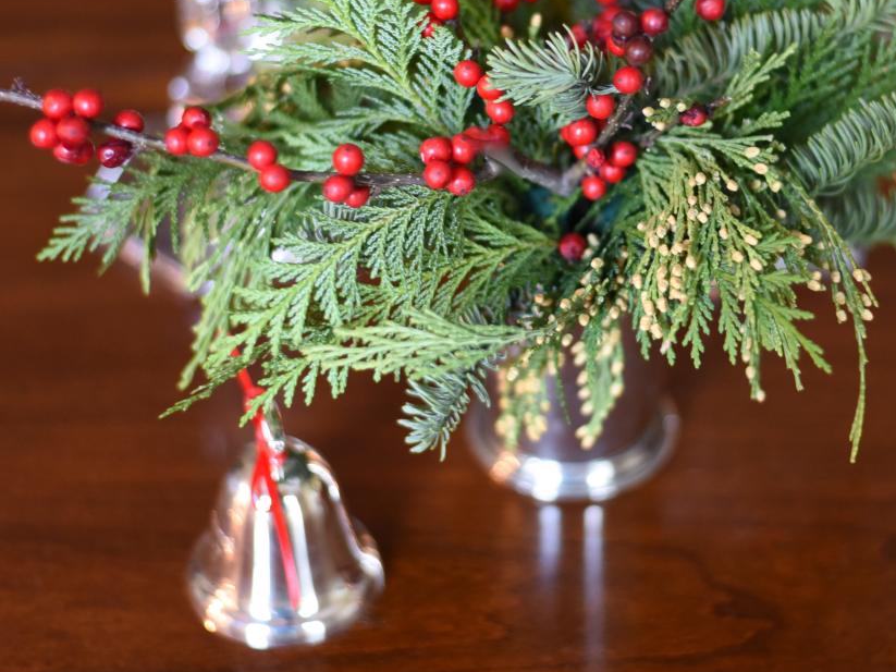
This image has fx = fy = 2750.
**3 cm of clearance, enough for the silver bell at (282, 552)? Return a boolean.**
False

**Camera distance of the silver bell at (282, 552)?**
86.3 cm.

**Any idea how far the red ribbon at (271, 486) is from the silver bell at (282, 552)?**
2.4 cm.

